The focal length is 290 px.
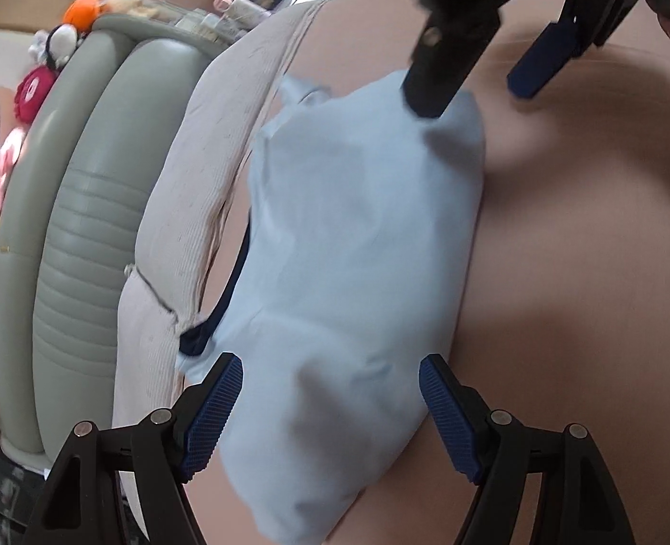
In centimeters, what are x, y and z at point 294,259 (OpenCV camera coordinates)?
(-2.6, -0.8, 18.7)

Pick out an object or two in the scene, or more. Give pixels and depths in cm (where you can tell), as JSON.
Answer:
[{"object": "grey padded headboard", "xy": [81, 238], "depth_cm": 52.1}, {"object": "crumpled light blue garment", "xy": [348, 247]}, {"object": "pink bed sheet", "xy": [596, 286]}]

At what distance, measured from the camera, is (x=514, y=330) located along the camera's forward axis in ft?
0.361

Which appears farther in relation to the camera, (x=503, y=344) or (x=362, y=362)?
(x=362, y=362)

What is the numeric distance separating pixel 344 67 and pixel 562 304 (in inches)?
11.35

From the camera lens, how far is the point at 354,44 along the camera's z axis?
0.250 m

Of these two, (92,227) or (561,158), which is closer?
(561,158)

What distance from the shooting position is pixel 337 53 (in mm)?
271

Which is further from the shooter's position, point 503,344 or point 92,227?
point 92,227

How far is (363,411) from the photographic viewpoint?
0.439 ft

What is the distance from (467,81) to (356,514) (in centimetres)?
29.3

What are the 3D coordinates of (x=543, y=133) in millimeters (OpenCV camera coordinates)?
(111, -74, 113)

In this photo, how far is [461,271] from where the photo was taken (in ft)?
0.419

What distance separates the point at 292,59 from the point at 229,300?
0.380 m

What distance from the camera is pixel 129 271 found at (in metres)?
0.601

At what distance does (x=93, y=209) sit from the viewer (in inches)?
20.88

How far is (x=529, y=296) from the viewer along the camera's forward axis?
108 mm

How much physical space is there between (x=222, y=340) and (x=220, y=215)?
22.5 centimetres
